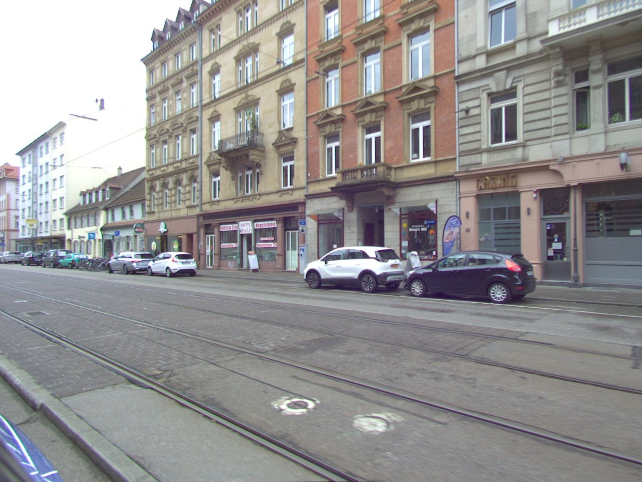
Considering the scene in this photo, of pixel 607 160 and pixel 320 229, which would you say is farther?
pixel 320 229

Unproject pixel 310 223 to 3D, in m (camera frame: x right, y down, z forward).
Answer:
(-0.57, -0.96, 22.14)

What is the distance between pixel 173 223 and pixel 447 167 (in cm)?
2363

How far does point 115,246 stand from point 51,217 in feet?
77.3

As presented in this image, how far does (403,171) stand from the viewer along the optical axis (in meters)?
18.2

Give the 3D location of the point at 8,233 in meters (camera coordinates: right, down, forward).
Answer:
(-59.98, -1.39, 78.92)

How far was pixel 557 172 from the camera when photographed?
13867 millimetres

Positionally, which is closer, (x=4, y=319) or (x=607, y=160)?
(x=4, y=319)

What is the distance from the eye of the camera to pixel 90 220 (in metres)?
47.2

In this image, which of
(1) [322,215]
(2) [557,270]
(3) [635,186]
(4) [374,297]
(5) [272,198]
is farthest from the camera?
(5) [272,198]

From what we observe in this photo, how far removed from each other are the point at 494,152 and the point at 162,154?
2866cm

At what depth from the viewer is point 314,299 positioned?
443 inches

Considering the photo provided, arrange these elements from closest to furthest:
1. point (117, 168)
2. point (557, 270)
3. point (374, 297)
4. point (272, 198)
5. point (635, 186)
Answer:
point (374, 297) < point (635, 186) < point (557, 270) < point (272, 198) < point (117, 168)

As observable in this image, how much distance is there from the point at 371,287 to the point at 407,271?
1552 millimetres

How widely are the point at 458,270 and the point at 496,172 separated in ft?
18.9

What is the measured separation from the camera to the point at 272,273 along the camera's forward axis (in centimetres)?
2386

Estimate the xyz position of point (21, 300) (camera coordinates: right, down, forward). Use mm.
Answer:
(-8460, 1631, 11607)

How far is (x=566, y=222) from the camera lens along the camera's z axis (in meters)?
16.8

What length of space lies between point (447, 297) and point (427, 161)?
26.3ft

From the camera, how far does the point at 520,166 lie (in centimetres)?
1471

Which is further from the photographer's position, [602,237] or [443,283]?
[602,237]

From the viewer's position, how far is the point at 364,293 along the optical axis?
12661 mm

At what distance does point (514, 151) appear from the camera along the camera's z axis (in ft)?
48.8
